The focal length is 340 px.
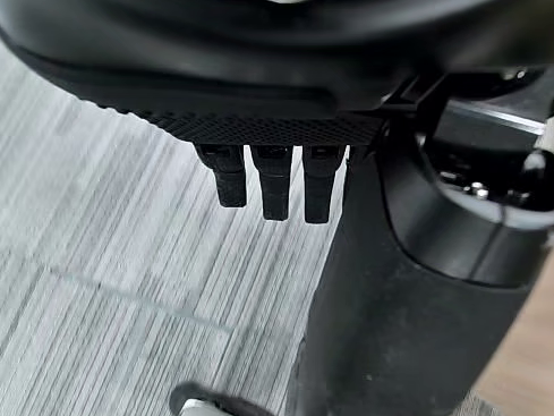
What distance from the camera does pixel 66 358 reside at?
0.550 metres

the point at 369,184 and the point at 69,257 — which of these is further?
the point at 69,257

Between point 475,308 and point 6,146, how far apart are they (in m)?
0.725

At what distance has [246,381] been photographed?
55.1 cm

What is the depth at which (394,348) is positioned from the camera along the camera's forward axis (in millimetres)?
67

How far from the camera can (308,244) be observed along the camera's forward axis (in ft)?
1.935

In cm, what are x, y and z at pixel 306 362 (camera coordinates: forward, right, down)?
(8.7, 0.8, 3.9)

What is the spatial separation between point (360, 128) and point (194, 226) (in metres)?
0.536

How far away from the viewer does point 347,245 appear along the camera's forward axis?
6.9 cm

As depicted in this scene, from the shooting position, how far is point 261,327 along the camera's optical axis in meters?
0.566

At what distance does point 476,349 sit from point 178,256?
21.96 inches

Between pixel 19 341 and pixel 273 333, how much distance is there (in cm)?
37.7

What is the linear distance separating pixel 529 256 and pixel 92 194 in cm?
63.8

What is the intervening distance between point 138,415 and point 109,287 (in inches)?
7.72

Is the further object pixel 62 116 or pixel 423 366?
pixel 62 116

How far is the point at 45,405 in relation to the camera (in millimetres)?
539

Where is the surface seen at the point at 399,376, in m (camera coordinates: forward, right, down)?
(0.070, 0.025, 0.035)

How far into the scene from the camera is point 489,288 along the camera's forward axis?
0.184 ft

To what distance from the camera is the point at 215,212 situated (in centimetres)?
59.7

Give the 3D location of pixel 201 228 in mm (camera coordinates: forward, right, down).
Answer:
(590, -126, 34)

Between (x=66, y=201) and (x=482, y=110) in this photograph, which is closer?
(x=482, y=110)
